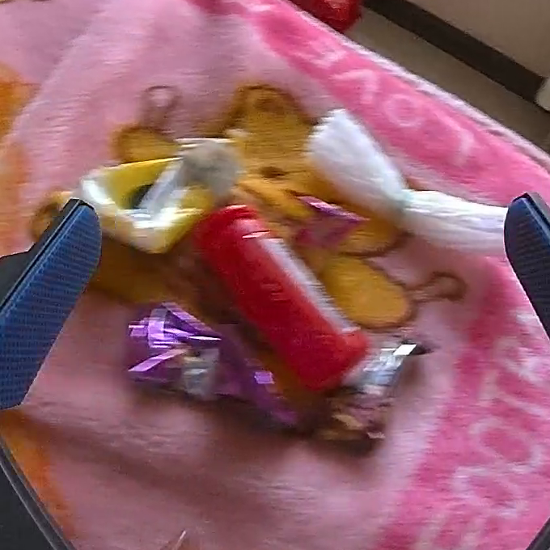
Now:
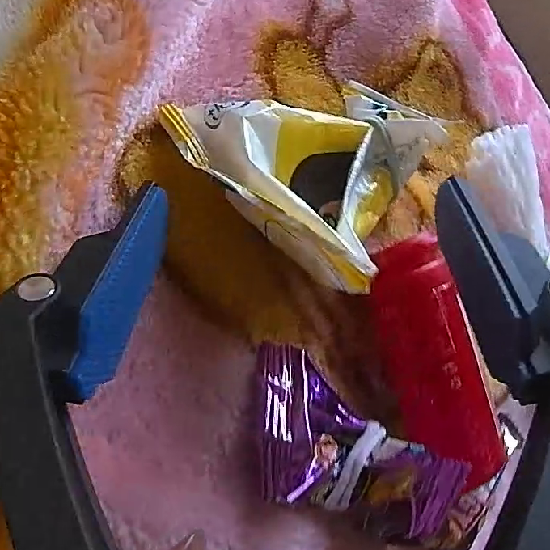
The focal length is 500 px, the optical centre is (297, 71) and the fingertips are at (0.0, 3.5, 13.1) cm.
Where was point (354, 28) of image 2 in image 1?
[183, 105]
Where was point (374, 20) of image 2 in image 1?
[198, 94]
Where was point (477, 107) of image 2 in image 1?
[315, 115]
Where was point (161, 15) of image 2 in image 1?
[33, 145]
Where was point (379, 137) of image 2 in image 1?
[183, 164]
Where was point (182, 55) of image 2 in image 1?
[58, 163]
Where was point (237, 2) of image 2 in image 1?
[91, 123]
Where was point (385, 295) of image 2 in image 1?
[214, 254]
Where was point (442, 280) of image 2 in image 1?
[247, 232]
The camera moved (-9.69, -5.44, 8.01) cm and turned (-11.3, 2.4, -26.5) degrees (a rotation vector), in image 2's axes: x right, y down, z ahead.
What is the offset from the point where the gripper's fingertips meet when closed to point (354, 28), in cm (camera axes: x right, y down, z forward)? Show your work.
Same point in image 1: (183, 105)
Lens distortion: small
Corrected for the turn = (183, 105) rotated by (11.3, -2.4, 26.5) degrees = (179, -52)
Parallax in x = 179 - 354 = -175 px
Pixels from centre = 179 - 297 = -118 px
Depth = (focal length × move right - pixels from centre × move ahead) / parallax = (500 × (-9.69) - (-118) × 8.01) / (-175) = (-4845 - (-945.18)) / (-175) = -3899.82 / (-175) = 22.3 cm
Right of the camera = (x - centre x) × depth / focal length = (354 - 297) × 22.3 / 500 = 2.5 cm
Down from the camera = (y - centre y) × depth / focal length = (28 - 71) × 22.3 / 500 = -1.9 cm
Offset = (right, down, depth) - fingertips = (2.5, -1.9, 22.3) - (0.0, 3.5, 13.1) = (2.5, -5.4, 9.2) cm
Between the fingers? no
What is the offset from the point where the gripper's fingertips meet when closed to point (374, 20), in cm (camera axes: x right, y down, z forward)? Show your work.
Same point in image 1: (198, 94)
Lens distortion: small
Corrected for the turn = (198, 94) rotated by (11.3, -2.4, 26.5) degrees = (198, -55)
Parallax in x = 198 - 374 = -176 px
Pixels from centre = 198 - 297 = -99 px
Depth = (focal length × move right - pixels from centre × move ahead) / parallax = (500 × (-9.69) - (-99) × 8.01) / (-176) = (-4845 - (-792.99)) / (-176) = -4052.01 / (-176) = 23.0 cm
Right of the camera = (x - centre x) × depth / focal length = (374 - 297) × 23.0 / 500 = 3.5 cm
Down from the camera = (y - centre y) × depth / focal length = (20 - 71) × 23.0 / 500 = -2.3 cm
Offset = (right, down, depth) - fingertips = (3.5, -2.3, 23.0) - (0.0, 3.5, 13.1) = (3.5, -5.8, 9.9) cm
Between the fingers? no
